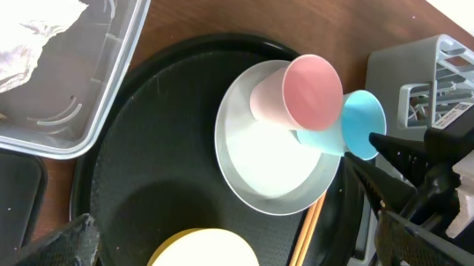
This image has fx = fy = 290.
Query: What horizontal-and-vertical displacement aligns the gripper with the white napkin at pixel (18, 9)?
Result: Left: 0.174 m; up: 0.058 m
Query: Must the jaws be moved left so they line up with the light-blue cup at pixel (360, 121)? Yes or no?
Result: No
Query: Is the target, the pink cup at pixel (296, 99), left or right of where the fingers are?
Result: Right
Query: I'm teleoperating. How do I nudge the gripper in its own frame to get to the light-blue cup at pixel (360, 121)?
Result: Right: 0.140 m; down: 0.067 m; forward: 0.231 m
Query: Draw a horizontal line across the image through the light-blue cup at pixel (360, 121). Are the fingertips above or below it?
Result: Below
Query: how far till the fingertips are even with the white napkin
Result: About 0.171 m
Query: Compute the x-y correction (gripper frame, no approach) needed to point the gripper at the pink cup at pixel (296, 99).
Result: Right: 0.056 m; down: 0.028 m
